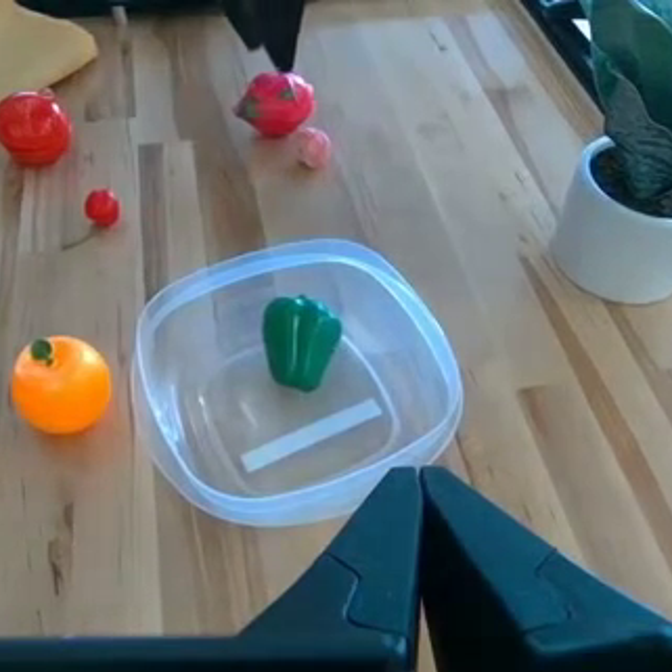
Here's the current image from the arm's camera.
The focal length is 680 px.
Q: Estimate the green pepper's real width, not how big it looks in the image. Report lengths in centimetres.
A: 4.5 cm
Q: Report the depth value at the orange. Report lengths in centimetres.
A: 37.2 cm
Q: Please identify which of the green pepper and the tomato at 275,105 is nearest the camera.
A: the green pepper
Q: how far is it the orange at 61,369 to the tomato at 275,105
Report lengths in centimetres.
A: 28.9 cm
